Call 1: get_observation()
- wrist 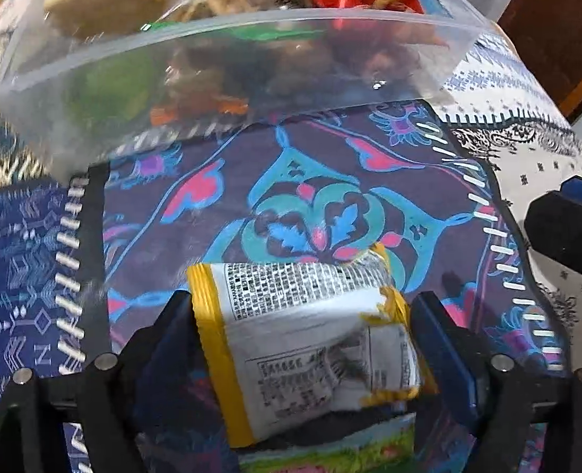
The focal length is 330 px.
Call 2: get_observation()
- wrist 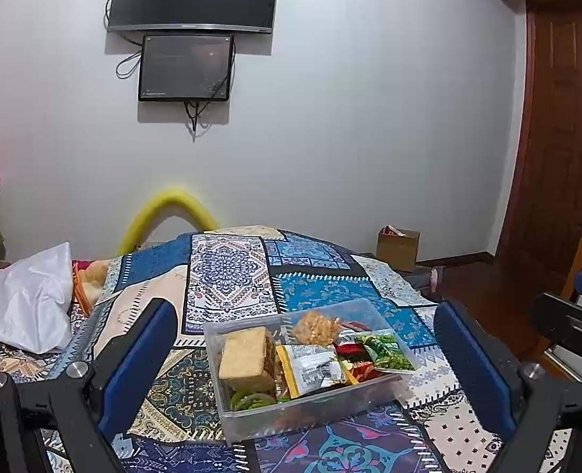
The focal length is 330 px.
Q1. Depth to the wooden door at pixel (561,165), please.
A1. It's roughly 1431 mm from the lens.

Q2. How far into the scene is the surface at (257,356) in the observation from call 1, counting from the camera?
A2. Depth: 98 mm.

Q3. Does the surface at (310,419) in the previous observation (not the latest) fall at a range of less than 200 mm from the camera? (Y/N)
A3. Y

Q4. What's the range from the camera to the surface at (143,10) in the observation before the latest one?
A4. Roughly 108 mm from the viewpoint.

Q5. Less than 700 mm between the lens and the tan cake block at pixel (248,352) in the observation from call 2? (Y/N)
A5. Y

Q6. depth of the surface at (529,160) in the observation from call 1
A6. The depth is 167 mm.

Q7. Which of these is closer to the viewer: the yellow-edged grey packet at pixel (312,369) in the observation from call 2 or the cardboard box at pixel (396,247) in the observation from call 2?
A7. The yellow-edged grey packet sits closer.

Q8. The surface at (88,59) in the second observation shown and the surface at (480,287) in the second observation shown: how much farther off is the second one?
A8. That's about 772 mm.

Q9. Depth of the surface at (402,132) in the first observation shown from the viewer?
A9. The surface at (402,132) in the first observation shown sits about 173 mm away.

